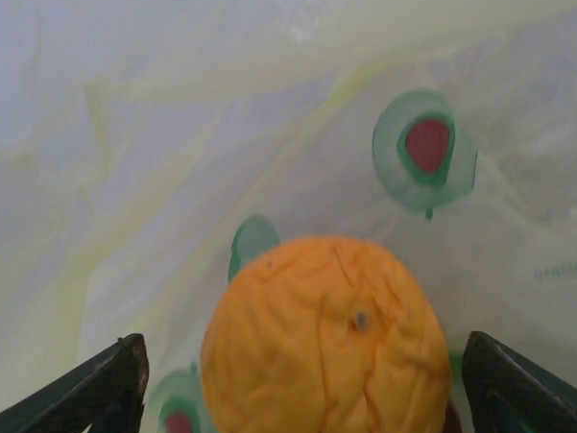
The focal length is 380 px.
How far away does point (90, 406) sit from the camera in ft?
0.236

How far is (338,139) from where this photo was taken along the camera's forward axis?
0.211m

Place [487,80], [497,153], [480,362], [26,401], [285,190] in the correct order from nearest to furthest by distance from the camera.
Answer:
1. [26,401]
2. [480,362]
3. [497,153]
4. [487,80]
5. [285,190]

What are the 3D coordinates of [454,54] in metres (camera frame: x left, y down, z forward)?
(-0.089, -0.087, 0.197)

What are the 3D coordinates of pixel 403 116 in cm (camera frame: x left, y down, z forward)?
(-5.9, -5.1, 19.1)

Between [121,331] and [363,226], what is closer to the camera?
[363,226]

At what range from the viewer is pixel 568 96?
0.479 ft

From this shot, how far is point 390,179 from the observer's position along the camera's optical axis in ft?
0.571

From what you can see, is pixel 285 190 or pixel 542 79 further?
pixel 285 190

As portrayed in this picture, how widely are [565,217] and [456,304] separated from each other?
0.153 ft

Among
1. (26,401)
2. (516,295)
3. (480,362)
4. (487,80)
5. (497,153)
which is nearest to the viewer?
(26,401)

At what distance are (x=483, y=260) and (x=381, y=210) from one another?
49 mm

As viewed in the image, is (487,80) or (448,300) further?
(487,80)

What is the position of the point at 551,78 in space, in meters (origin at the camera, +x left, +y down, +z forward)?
(-0.112, -0.059, 0.155)

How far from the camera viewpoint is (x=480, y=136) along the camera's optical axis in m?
0.159

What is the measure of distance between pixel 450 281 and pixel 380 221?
4.2cm

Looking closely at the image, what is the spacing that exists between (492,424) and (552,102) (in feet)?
0.430

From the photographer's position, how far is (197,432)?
0.505ft

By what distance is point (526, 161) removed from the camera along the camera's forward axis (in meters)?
0.141

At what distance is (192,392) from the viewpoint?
0.550 ft

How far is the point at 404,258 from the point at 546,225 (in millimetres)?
50

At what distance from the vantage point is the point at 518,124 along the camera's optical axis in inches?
5.98

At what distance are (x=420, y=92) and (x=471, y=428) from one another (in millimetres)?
155
